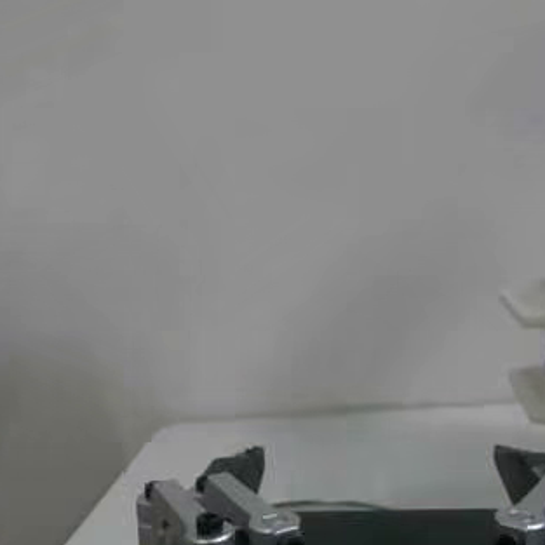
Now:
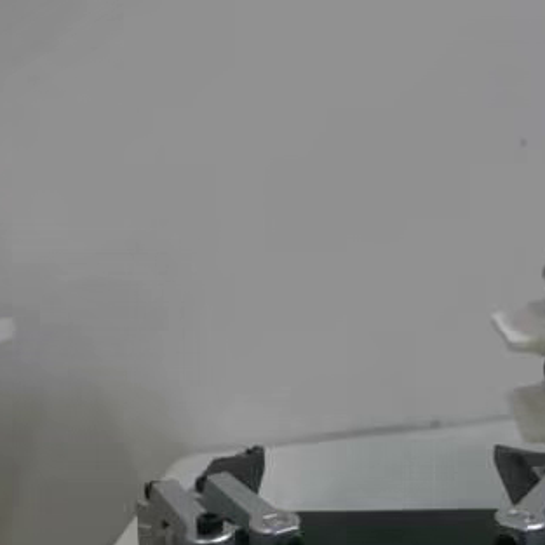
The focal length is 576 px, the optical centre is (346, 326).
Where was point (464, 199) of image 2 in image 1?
[469, 175]
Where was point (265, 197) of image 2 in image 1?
[264, 161]
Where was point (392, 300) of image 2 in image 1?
[389, 275]
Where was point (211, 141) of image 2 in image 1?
[211, 99]
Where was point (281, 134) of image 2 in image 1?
[284, 96]
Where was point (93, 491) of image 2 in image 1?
[71, 456]
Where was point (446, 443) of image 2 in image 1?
[436, 423]
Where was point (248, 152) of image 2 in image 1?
[249, 112]
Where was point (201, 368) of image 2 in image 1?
[188, 334]
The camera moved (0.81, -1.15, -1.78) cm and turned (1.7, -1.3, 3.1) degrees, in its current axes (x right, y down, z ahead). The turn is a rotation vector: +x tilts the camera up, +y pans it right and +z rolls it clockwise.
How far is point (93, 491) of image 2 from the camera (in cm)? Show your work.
Same point in image 1: (71, 456)
Lens distortion: small
Corrected for the turn = (71, 456) rotated by (-1.7, 1.3, -3.1) degrees = (93, 487)
Parallax in y = 487 - 491 = -4 px, too small to triangulate
Estimated depth ~ 77.6 cm
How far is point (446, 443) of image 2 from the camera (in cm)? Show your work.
Same point in image 1: (436, 423)
Lens distortion: small
Corrected for the turn = (436, 423) rotated by (-1.7, 1.3, -3.1) degrees = (456, 436)
Parallax in x = 456 - 446 = 10 px
Pixels from centre = 456 - 346 = 110 px
Depth = (focal length * move right - pixels from centre * move ahead) / parallax = (576 * 0.81 - 110 * (-1.78)) / 10 = (466.56 - (-195.8)) / 10 = 662.36 / 10 = 66.2 cm
